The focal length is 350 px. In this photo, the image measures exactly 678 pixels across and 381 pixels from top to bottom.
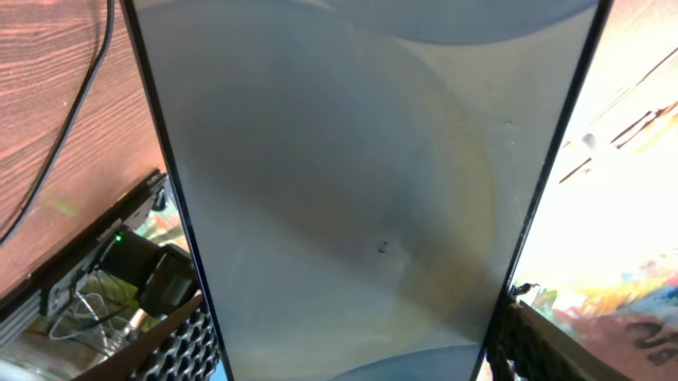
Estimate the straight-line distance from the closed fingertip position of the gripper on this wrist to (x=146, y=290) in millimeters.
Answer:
430

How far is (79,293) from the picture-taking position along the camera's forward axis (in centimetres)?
44.0

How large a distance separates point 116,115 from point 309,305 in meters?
0.38

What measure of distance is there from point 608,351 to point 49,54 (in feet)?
5.89

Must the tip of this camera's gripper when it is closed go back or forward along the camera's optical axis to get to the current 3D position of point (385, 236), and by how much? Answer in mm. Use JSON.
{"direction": "back", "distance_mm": 19}

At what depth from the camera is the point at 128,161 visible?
45.1cm

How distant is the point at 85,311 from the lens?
454 millimetres

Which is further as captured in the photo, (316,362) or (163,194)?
(163,194)

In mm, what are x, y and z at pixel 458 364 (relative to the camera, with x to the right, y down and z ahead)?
(32, 48, 94)

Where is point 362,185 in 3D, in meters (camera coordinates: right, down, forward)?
(0.005, -0.001, 0.071)

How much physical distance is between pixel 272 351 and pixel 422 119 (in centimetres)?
7.2

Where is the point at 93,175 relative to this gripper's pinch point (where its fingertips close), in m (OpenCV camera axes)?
(-0.277, -0.052, 0.290)

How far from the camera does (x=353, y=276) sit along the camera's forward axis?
0.267ft

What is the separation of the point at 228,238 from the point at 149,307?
44.1 centimetres

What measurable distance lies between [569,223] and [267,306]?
116.6cm

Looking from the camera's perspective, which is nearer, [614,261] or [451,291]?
[451,291]

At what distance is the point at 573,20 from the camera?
0.06 m

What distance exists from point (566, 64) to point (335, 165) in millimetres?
46

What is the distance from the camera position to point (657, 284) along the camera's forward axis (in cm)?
110.5

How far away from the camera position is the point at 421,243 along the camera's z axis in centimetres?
7.7

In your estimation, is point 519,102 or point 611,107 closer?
point 519,102

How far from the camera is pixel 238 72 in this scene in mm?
62

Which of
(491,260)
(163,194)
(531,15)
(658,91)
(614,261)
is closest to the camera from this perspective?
(531,15)

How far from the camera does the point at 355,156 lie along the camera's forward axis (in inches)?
2.70

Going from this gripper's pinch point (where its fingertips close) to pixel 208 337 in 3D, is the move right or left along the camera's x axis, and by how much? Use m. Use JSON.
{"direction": "left", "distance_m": 0.033}

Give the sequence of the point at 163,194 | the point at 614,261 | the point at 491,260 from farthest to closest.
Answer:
the point at 614,261 > the point at 163,194 > the point at 491,260

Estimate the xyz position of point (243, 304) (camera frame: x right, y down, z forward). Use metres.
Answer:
(-0.024, 0.028, 0.086)
